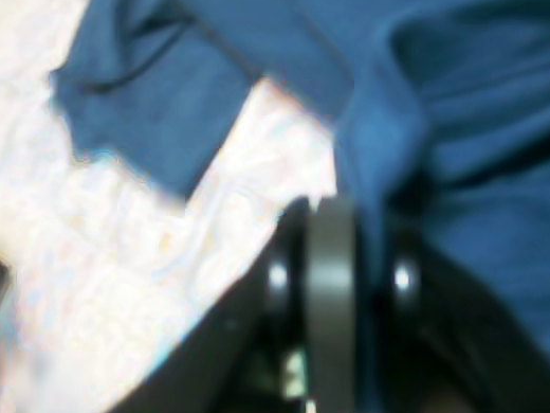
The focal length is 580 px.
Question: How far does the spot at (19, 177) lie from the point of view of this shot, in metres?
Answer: Estimated at 0.495 metres.

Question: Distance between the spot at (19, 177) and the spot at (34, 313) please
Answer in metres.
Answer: I'd say 0.122 metres.

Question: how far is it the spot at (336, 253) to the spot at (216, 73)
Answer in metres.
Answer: roughly 0.303 metres

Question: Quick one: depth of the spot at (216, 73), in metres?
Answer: Its depth is about 0.377 metres.

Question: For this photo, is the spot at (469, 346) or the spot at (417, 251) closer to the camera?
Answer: The spot at (469, 346) is closest.

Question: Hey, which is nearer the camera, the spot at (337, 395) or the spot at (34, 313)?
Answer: I'd say the spot at (337, 395).

